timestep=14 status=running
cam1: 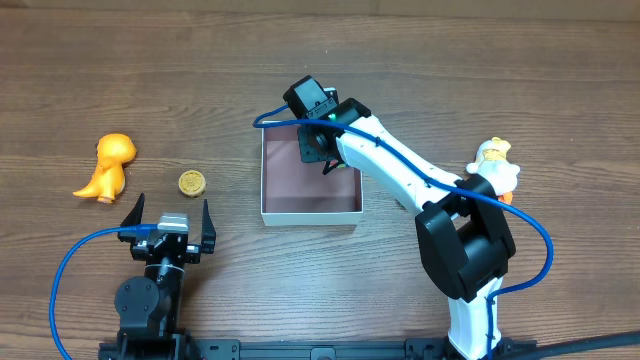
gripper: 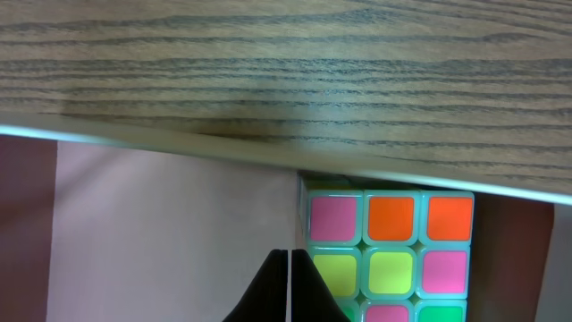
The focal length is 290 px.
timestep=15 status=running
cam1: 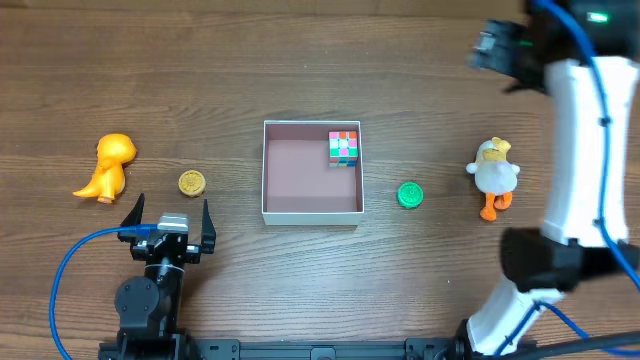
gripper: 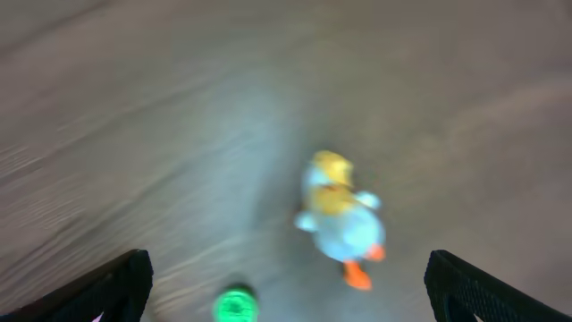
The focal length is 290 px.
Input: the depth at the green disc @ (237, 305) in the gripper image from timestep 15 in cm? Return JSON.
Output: {"estimate_cm": 36.6}
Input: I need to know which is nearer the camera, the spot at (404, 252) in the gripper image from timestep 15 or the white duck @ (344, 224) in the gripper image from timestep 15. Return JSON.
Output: {"estimate": "white duck @ (344, 224) in the gripper image from timestep 15"}
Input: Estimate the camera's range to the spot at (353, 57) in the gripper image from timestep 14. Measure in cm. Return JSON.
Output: {"estimate_cm": 14.7}
